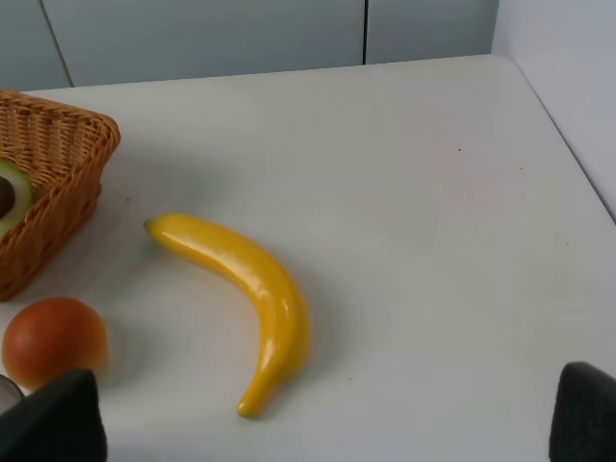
small orange-red fruit position in the image: (53, 339)
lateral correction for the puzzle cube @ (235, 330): Puzzle cube not found
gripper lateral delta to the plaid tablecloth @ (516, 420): Not found
